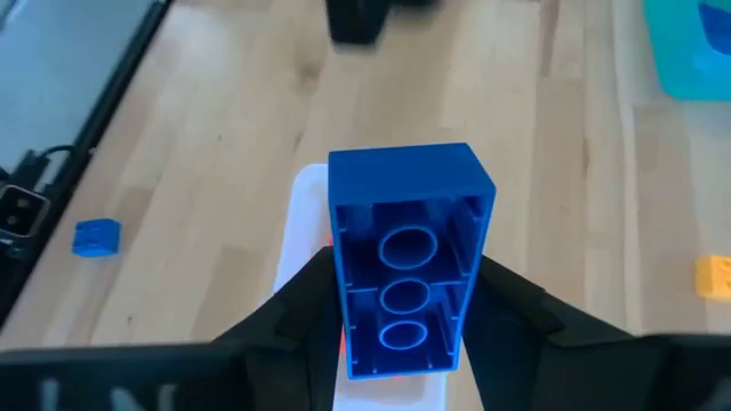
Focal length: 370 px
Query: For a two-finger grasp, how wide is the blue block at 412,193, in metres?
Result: Just about 0.031 m.
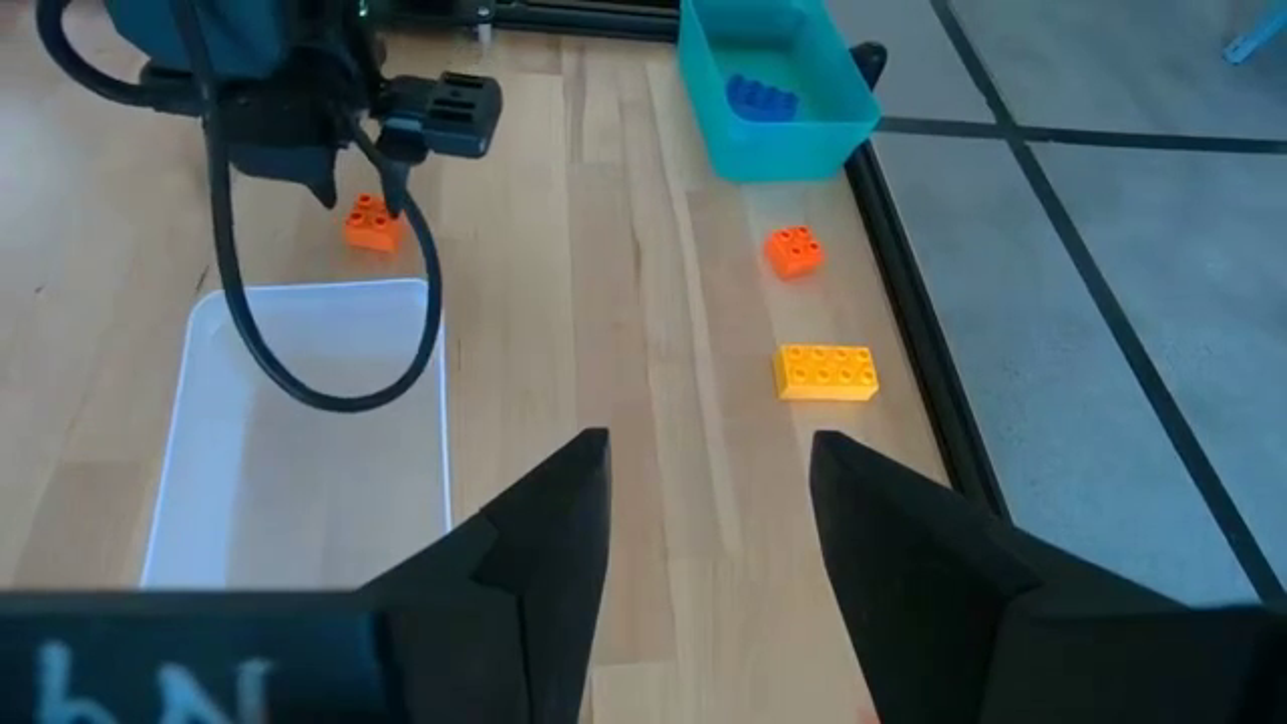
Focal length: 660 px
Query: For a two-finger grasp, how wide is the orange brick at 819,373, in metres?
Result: Just about 0.036 m.
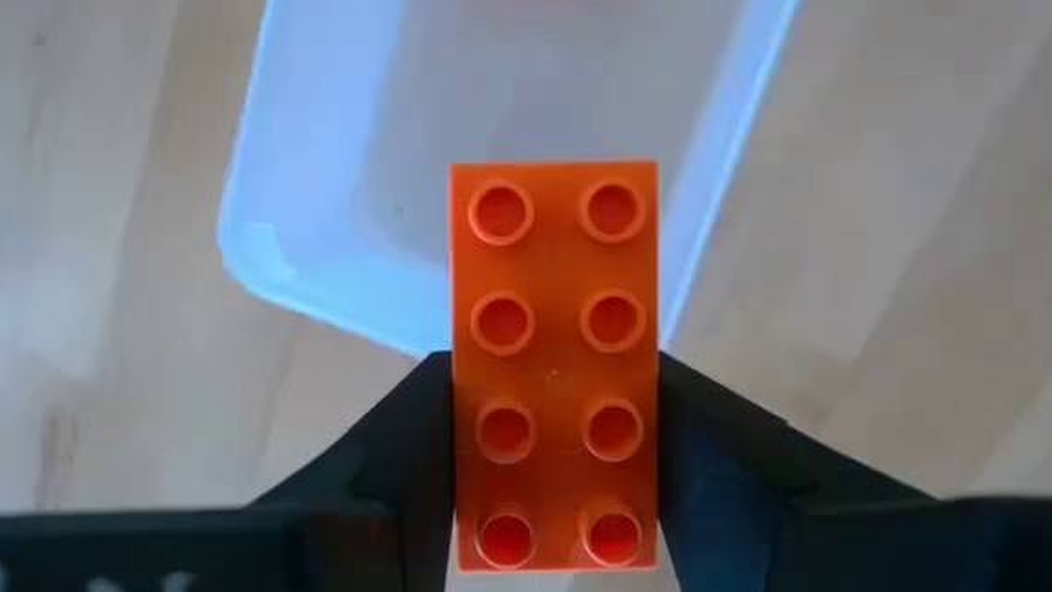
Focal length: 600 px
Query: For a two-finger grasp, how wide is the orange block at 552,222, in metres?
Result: Just about 0.031 m.
